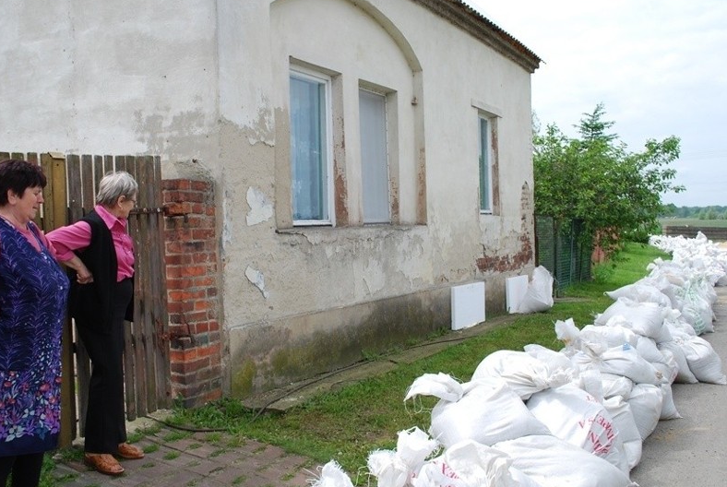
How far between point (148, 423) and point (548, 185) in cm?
1283

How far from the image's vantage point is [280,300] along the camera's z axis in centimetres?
562

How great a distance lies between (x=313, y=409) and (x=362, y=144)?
11.2 feet

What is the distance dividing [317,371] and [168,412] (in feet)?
5.62

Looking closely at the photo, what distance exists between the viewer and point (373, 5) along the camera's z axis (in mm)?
7060

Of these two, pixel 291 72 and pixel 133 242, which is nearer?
pixel 133 242

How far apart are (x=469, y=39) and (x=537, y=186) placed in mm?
6886

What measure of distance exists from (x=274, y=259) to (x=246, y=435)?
162 centimetres

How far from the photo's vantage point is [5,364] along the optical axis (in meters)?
2.81

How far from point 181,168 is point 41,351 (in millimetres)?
2284

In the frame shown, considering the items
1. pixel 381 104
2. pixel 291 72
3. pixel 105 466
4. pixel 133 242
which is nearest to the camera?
pixel 105 466

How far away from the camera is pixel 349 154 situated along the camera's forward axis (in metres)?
6.82

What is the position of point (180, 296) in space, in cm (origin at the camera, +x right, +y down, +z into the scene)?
(-129, 37, 467)

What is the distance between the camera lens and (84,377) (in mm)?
4034

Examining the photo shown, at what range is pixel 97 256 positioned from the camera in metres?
3.64

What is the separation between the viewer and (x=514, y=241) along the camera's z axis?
1105cm

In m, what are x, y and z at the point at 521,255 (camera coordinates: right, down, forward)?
(2.67, 0.20, 11.31)

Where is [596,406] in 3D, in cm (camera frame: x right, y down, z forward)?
(131, 92, 377)

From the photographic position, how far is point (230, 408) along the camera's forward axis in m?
4.82

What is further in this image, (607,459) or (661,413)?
(661,413)

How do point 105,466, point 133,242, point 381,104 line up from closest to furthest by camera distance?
point 105,466, point 133,242, point 381,104

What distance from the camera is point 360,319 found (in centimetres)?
674
